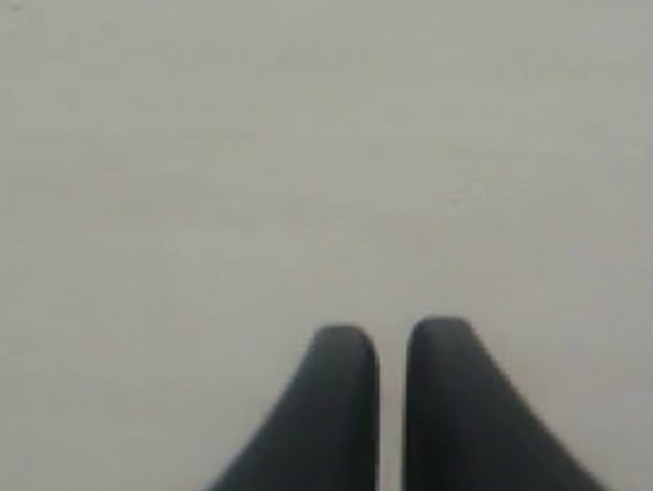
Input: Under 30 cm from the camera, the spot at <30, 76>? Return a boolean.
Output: false
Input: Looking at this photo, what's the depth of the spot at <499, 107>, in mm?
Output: 476 mm from the camera.
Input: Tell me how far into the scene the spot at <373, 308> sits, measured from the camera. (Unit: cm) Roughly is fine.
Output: Looks like 39 cm.
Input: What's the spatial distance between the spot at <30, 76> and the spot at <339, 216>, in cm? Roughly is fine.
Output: It comes to 16 cm.
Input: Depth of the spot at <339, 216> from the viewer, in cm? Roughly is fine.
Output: It's about 43 cm away.
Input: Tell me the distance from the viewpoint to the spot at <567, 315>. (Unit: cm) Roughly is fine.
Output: Somewhere near 38 cm.
